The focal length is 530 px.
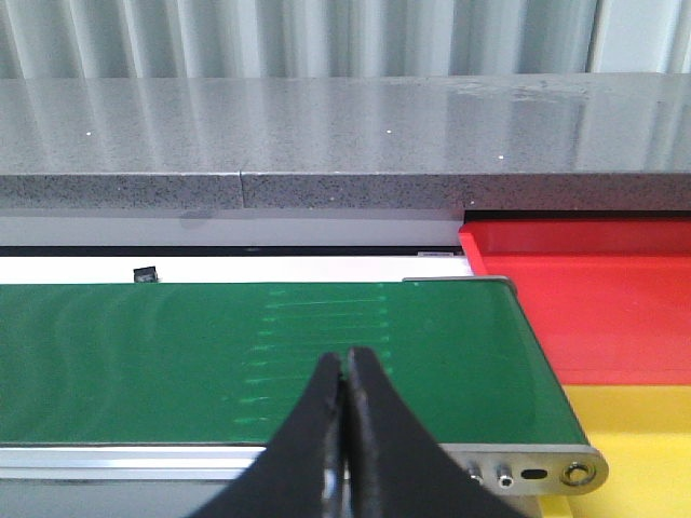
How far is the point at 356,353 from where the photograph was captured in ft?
0.370

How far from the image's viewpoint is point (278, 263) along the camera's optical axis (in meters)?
0.554

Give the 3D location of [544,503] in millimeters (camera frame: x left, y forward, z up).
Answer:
(-96, 253, -121)

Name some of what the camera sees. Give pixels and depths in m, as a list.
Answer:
- red plastic tray [605, 302]: 0.466 m

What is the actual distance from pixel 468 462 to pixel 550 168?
0.344 meters

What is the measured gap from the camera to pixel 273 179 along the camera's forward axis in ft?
1.701

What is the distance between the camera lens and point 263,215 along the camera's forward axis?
1.798 ft

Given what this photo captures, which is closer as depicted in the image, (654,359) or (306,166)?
(654,359)

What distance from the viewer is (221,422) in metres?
0.261

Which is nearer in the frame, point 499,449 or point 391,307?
point 499,449

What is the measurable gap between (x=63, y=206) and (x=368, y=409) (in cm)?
53.6

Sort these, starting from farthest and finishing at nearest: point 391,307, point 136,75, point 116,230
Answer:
point 136,75 > point 116,230 > point 391,307

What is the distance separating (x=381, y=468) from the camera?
0.071 meters

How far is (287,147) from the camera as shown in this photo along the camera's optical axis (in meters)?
0.588

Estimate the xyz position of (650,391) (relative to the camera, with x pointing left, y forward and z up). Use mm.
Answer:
(-189, 329, -89)

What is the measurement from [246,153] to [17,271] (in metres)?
0.264

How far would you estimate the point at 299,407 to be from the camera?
0.289ft

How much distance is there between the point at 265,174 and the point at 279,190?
0.021 meters
